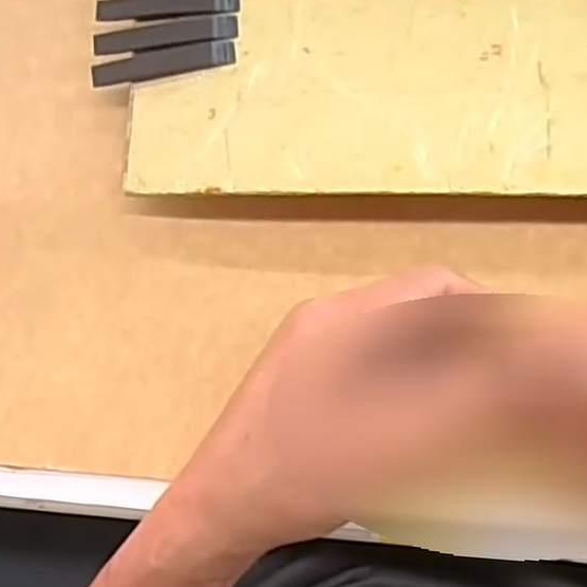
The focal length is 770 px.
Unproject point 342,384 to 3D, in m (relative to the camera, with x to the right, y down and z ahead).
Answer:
(0.016, 0.029, 0.246)

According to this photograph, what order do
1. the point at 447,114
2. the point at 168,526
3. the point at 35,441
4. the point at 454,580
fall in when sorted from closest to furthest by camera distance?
the point at 168,526 → the point at 447,114 → the point at 35,441 → the point at 454,580

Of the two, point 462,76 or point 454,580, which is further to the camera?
point 454,580

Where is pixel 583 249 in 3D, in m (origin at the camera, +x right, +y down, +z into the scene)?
(0.113, -0.017, 0.307)

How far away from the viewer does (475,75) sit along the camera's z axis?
0.297 m

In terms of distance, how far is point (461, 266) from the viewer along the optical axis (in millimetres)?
312

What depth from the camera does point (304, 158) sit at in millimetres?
298

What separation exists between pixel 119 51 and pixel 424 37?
12.3 cm

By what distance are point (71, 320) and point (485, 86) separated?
19.4 centimetres

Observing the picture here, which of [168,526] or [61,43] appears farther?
[61,43]

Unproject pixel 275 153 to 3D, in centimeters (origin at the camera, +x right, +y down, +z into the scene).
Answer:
(-0.7, -5.4, 30.0)

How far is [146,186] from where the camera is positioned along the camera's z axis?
12.09 inches

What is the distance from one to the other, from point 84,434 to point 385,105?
0.183 metres

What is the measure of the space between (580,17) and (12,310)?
25.7cm

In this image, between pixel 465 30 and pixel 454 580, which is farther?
pixel 454 580

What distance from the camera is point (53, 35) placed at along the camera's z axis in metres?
0.338

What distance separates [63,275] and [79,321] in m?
0.021

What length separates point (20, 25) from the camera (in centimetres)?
34.0

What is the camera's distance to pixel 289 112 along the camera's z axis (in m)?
0.304

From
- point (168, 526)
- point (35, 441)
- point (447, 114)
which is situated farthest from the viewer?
point (35, 441)

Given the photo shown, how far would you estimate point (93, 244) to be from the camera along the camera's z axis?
0.330 metres

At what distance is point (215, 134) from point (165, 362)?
0.097m

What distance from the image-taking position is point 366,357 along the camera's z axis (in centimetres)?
24.7
